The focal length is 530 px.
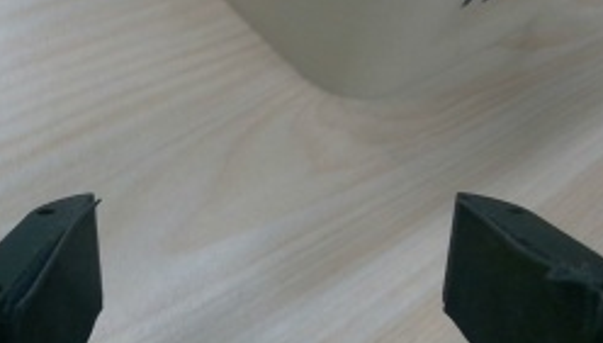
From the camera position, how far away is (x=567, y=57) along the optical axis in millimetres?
254

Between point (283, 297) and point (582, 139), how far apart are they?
14.5 cm

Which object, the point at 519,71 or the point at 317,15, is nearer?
the point at 317,15

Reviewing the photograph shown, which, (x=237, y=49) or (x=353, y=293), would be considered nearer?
(x=353, y=293)

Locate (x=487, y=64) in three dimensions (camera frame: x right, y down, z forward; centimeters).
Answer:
(7.8, -4.5, 23.7)

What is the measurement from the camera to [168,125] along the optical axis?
17.6 cm

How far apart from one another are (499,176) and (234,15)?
0.119 metres

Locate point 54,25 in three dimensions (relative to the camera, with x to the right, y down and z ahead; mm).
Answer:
(-92, -55, 189)

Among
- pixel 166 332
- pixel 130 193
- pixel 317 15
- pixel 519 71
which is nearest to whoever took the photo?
pixel 166 332

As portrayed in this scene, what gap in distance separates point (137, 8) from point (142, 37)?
0.055 feet

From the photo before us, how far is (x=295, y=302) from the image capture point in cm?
15.1

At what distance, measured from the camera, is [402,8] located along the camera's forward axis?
172mm

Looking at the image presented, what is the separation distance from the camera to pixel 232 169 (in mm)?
172

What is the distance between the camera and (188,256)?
15.0cm

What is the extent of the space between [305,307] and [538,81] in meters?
0.153

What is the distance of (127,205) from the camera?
155mm

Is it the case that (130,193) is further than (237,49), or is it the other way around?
(237,49)

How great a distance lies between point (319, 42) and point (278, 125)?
0.033 m

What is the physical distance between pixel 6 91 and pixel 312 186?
0.352ft

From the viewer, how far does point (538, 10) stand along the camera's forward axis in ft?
0.829

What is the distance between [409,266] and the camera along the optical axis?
6.61 inches

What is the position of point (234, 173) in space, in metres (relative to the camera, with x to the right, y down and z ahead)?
(-0.022, 0.001, 0.171)

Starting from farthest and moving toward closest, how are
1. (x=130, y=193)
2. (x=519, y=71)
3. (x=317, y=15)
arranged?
(x=519, y=71)
(x=317, y=15)
(x=130, y=193)
